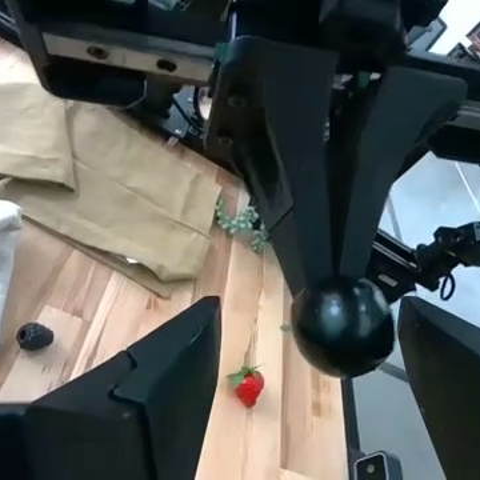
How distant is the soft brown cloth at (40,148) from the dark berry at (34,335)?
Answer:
9.2 inches
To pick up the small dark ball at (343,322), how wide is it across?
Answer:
0.9 inches
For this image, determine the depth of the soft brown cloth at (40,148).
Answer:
19.0 inches
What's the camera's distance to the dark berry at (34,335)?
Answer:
13.9 inches
